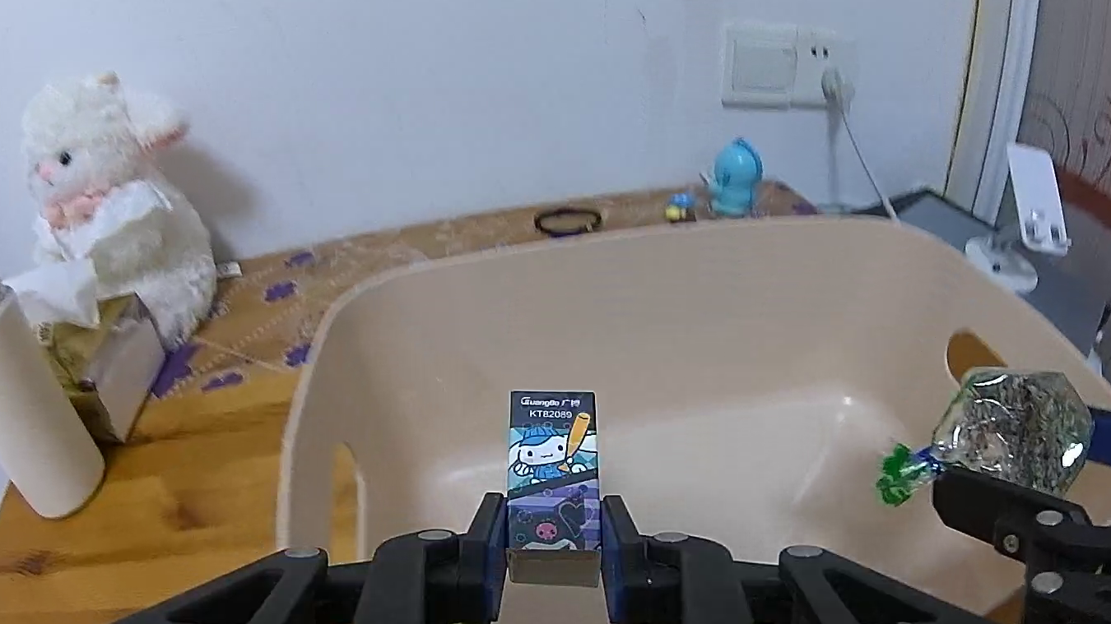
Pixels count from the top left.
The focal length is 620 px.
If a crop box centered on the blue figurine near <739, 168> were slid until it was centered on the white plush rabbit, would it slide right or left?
left

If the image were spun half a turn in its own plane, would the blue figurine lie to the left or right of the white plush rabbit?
left

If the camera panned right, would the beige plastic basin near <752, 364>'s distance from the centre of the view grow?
no

